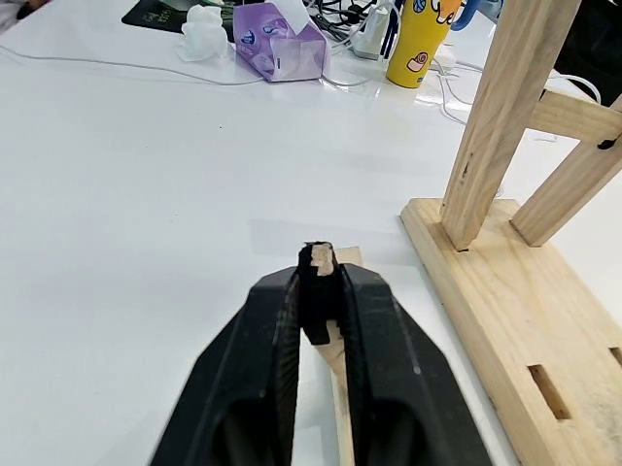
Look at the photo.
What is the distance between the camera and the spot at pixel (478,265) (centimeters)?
The z-distance from the camera to the spot at pixel (478,265) is 25.5 centimeters.
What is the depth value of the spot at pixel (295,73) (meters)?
Relative to the camera, the spot at pixel (295,73) sits at a depth of 0.446 meters.
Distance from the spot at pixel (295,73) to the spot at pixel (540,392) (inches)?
From the spot at pixel (540,392) to the spot at pixel (295,73) it is 18.9 inches.
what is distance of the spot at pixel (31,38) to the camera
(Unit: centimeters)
The spot at pixel (31,38) is at a depth of 35.9 centimeters.
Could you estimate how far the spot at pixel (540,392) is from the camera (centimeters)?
In camera coordinates, the spot at pixel (540,392) has a depth of 20.4 centimeters.
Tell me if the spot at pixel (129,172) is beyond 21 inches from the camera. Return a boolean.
False
